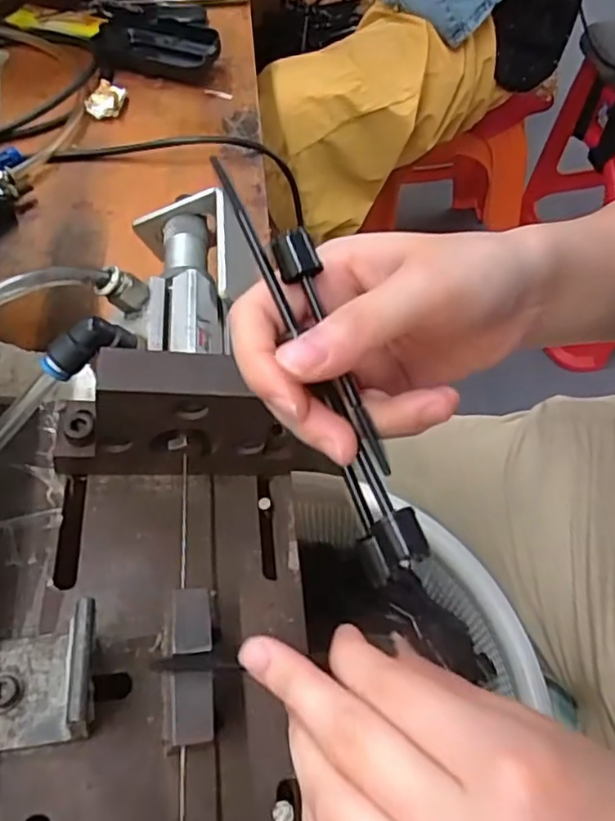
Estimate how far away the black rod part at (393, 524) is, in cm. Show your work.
Edges: (276, 237), (404, 572)
True size ≈ 12.2 cm
Size in pixels = √((404 − 276)² + (572 − 237)²) = 359 px
Focal length ≈ 630 px
Depth = focal length × true size ÷ size in pixels = 630 × 12.2 ÷ 359 = 21.4 cm
